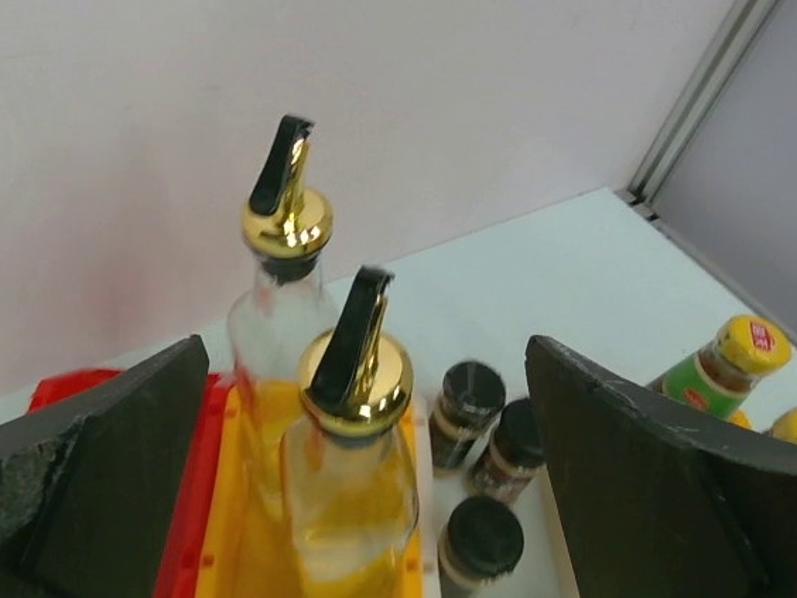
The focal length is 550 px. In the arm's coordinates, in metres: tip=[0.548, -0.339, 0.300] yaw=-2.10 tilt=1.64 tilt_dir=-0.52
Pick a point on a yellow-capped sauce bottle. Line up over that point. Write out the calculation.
Yellow-capped sauce bottle: at (286, 310)
Where the gripper would land: (363, 351)
Offset right in the image ≈ -0.029 m
Offset up in the image ≈ 0.067 m
Image right, in the arm's axes = (cos(yaw), sin(yaw)) = (cos(-2.10), sin(-2.10)) = (-0.505, -0.863)
Image up, in the arm's axes = (-sin(yaw), cos(yaw)) = (0.863, -0.505)
Move = offset right × image right + offset up × image up = -0.029 × (-0.505, -0.863) + 0.067 × (0.863, -0.505) = (0.072, -0.009) m
Goal = tip + move = (0.548, -0.339) + (0.072, -0.009) = (0.620, -0.348) m
Distance to move = √(0.072² + (-0.009)²) = 0.073 m
Lined up before moving (within 0.02 m)? 0.073 ≥ 0.02, so no
